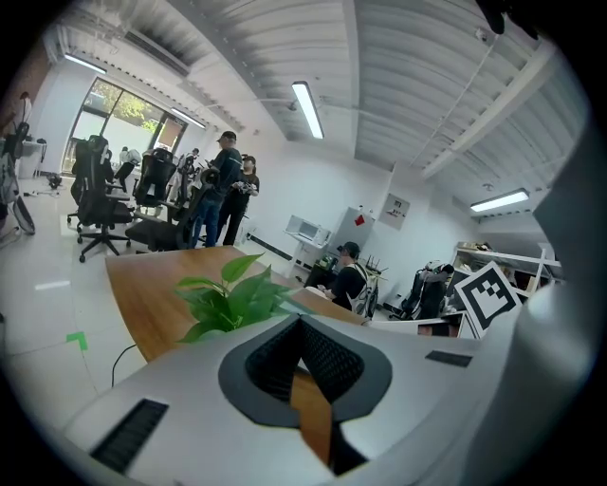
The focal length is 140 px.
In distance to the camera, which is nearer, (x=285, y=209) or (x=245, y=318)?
(x=245, y=318)

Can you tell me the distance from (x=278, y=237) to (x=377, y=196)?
8.057 ft

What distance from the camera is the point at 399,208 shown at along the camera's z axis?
8.433 ft

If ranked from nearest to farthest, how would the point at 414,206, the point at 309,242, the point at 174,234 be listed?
the point at 174,234, the point at 309,242, the point at 414,206

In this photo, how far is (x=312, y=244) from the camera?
200.1cm

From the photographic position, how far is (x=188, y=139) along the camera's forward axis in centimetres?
340.2

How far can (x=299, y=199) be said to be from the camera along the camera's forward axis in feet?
10.759

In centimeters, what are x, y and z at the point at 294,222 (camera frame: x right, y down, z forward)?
(-8.9, -25.1, 205.0)

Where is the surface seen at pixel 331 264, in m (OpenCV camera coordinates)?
(0.464, 0.368, 2.117)

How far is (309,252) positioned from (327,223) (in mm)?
766

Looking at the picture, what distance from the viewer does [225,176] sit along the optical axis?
1.487 meters

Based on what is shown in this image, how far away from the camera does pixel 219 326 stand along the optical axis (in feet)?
0.588

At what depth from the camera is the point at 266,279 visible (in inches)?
8.27

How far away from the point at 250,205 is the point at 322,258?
245.7 cm

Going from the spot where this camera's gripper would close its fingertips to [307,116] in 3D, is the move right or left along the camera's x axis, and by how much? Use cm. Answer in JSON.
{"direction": "right", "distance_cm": 10.5}

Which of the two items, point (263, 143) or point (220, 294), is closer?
point (220, 294)

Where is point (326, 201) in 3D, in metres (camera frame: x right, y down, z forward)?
(0.581, -0.857, 3.117)

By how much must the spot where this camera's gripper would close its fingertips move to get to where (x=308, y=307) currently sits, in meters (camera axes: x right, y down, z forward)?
(0.024, 0.214, 0.429)

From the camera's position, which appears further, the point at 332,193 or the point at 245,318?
the point at 332,193

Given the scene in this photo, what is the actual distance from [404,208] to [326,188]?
5.662 feet

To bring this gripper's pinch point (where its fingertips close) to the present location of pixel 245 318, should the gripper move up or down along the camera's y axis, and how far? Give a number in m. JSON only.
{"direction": "down", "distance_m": 0.058}

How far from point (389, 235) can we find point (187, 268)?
3137 mm

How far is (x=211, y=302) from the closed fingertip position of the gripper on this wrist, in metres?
0.163

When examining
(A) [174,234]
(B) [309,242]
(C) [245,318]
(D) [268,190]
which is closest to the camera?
(C) [245,318]

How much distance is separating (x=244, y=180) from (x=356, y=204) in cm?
226.6

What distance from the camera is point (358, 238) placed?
237.8cm

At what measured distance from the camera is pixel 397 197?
2.572 metres
